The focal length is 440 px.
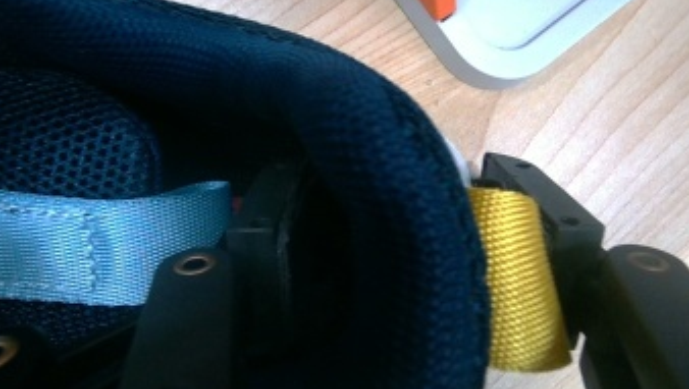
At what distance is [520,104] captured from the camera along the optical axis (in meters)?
0.149

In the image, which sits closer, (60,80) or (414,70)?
(60,80)

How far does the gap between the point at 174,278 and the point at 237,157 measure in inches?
2.19

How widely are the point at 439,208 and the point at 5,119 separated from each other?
9.7cm

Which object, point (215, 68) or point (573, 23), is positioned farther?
point (573, 23)

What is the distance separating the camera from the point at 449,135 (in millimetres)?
147

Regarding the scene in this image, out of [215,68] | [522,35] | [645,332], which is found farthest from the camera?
[522,35]

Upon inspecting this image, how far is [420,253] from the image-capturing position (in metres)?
0.070

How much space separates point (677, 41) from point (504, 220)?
0.134m

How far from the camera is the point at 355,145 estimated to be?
7.3 cm

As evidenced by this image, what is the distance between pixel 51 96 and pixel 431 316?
9.6 cm

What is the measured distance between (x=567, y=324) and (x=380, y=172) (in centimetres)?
4.8

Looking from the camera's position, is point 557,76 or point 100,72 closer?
point 100,72

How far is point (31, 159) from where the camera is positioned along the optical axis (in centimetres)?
10.1

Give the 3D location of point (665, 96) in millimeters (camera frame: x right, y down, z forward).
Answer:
(116, -36, 154)

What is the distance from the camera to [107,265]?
0.098m

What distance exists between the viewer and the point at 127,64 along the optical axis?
0.097m

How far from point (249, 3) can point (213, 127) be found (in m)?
0.052

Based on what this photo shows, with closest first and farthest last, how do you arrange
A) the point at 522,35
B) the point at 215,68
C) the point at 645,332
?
the point at 645,332, the point at 215,68, the point at 522,35

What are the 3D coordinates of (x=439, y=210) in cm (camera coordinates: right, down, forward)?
(1.5, 0.3, 7.1)

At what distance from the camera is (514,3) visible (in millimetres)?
142

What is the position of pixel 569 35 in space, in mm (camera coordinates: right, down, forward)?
(74, -52, 142)

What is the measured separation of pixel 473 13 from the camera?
0.140 m
